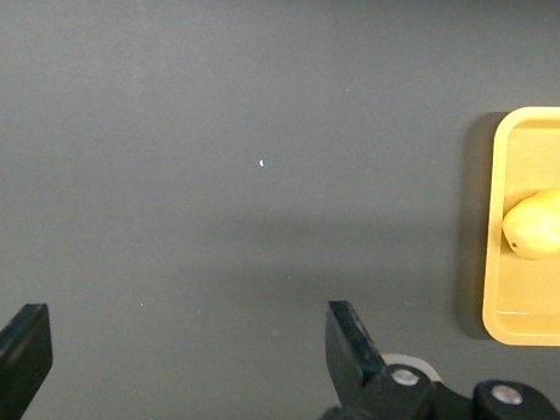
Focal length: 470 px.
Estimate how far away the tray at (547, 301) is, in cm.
51.7
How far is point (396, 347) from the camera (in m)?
0.546
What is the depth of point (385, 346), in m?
0.547
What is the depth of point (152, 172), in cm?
53.4
